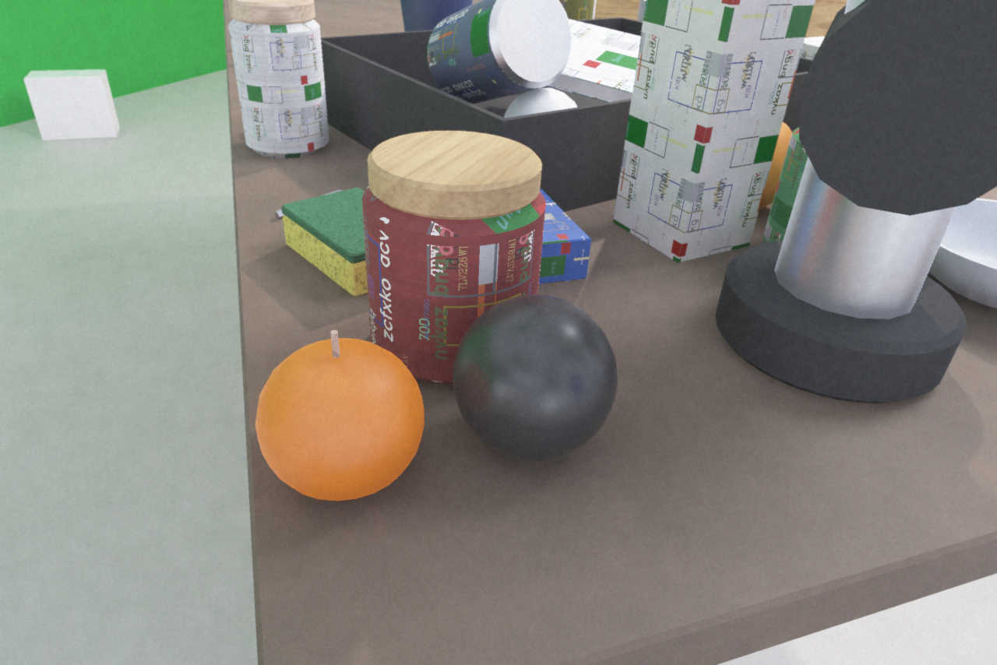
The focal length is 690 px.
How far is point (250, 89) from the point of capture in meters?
0.550

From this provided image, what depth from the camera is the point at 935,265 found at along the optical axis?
41.4cm

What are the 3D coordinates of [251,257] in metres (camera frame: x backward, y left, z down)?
(-0.429, 0.154, -0.047)

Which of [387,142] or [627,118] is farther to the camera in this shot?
[627,118]

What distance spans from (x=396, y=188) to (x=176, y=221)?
2.033 m

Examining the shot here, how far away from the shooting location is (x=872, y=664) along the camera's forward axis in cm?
96.3

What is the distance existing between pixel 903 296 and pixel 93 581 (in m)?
1.113

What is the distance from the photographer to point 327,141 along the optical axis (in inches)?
23.69

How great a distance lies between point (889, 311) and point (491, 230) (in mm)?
197

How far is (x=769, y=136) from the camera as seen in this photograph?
1.419 feet

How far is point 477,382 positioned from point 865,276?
0.638 ft

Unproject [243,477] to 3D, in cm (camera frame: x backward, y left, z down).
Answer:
(-120.4, 44.5, 25.3)

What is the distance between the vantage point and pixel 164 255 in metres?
1.887

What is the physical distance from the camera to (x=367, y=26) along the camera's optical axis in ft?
3.710

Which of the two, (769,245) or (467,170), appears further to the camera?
(769,245)

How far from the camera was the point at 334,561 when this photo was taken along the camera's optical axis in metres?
0.240

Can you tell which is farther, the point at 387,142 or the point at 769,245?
the point at 769,245
